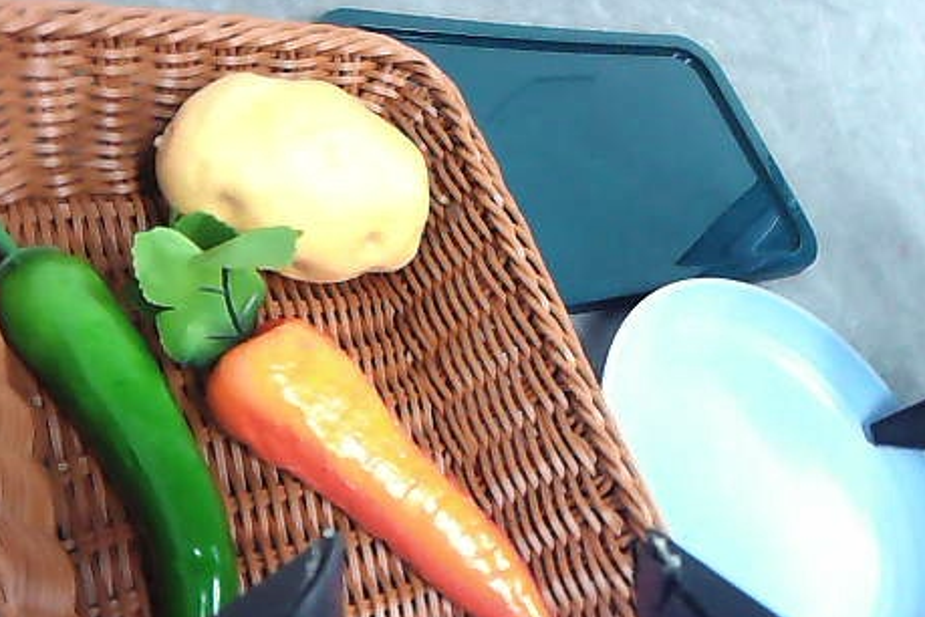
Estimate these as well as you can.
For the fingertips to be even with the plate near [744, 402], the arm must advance 291 mm.
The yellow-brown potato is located 189 mm from the end effector's fingertips.
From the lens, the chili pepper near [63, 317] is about 254 mm away.
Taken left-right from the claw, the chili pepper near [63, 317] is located 118 mm to the left.
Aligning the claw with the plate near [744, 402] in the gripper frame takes 120 mm to the right and 92 mm down.
